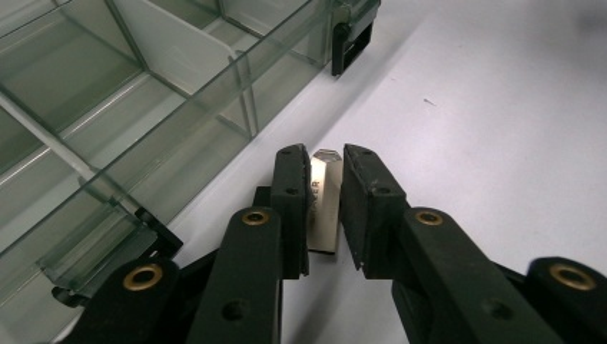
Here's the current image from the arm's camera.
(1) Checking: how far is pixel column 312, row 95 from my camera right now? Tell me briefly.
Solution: 139mm from the camera.
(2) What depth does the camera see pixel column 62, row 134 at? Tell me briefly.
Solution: It's 124mm away.
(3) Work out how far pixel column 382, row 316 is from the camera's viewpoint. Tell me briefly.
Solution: Roughly 96mm.
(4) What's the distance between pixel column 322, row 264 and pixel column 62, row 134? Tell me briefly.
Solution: About 116mm, straight-line.
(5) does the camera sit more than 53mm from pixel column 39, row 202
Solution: Yes.
